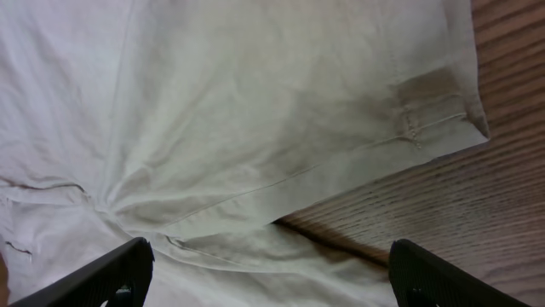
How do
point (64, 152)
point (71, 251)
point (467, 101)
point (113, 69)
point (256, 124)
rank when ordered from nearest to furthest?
point (467, 101)
point (256, 124)
point (113, 69)
point (64, 152)
point (71, 251)

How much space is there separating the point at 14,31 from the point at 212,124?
0.21 m

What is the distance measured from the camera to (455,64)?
147 mm

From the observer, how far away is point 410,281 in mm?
81

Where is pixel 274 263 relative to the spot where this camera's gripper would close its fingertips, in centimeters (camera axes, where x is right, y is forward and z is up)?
(0.4, 13.8, -5.8)

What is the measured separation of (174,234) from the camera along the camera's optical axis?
26.3 cm

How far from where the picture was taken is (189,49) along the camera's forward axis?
19.7 cm

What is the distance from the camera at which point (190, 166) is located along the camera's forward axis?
0.23 metres

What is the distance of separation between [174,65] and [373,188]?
167mm

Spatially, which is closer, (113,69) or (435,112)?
(435,112)

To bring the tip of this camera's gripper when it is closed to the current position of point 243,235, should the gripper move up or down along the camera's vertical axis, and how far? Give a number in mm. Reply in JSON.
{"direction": "down", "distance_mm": 36}

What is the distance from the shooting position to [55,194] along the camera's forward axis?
1.012 feet

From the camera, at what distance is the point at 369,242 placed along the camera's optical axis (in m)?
0.20

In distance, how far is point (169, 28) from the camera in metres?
0.20

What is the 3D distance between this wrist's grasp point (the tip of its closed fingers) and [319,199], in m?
0.11

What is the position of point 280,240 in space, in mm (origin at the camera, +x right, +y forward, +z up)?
(9, 223, -70)

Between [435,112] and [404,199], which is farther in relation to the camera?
[404,199]

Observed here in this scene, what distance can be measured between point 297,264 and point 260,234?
39mm

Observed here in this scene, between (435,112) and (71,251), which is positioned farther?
(71,251)

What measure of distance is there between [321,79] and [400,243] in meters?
0.11

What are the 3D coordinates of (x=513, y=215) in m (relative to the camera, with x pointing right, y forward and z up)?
(0.143, 0.160, -0.037)

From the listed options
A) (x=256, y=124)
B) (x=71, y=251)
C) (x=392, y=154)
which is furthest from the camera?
(x=71, y=251)

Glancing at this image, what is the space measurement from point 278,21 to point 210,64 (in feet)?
0.18

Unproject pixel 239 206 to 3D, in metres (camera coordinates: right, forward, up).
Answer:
(-0.025, 0.226, -0.044)

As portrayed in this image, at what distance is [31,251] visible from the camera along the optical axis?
14.47 inches

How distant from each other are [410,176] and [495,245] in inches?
2.61

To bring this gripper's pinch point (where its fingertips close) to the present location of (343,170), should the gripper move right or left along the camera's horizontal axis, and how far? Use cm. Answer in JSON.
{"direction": "right", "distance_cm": 5.0}
